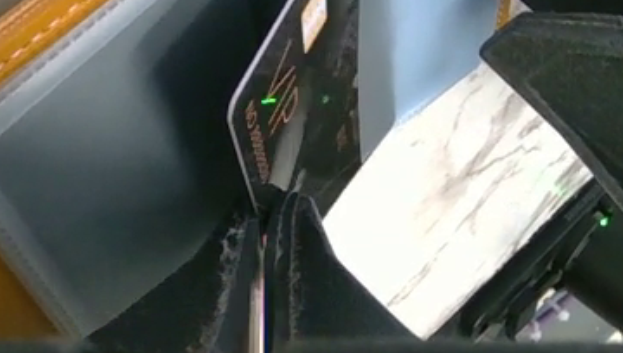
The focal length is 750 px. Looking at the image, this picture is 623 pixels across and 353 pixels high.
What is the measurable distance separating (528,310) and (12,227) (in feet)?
1.21

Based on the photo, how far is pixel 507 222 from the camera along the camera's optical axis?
347 millimetres

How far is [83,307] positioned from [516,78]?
10.5 centimetres

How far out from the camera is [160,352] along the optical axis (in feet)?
0.25

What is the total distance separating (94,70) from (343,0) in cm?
4.9

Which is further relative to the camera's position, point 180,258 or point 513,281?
point 513,281

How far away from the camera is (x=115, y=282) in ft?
0.45

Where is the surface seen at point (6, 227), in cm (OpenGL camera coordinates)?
(-4.4, -0.7, -10.9)

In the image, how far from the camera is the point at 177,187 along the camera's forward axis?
135 millimetres

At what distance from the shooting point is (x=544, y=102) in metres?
0.17

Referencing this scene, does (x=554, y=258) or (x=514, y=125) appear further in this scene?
(x=554, y=258)

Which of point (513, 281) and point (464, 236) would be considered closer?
point (464, 236)

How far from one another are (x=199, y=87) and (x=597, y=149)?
0.10 m

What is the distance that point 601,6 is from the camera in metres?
0.19

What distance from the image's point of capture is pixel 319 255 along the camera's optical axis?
10.8cm

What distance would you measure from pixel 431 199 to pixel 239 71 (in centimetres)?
14.6

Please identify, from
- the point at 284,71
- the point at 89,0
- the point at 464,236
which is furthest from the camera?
the point at 464,236

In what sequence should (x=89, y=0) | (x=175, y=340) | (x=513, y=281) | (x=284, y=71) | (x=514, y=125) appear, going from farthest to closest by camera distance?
(x=513, y=281)
(x=514, y=125)
(x=284, y=71)
(x=89, y=0)
(x=175, y=340)

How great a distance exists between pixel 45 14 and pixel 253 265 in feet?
0.15

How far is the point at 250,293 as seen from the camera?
9.4cm

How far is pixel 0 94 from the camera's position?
9.8 cm

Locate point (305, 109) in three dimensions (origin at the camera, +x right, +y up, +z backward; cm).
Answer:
(-0.1, 1.2, -13.7)

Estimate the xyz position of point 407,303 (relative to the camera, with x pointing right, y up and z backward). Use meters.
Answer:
(0.040, -0.052, -0.315)
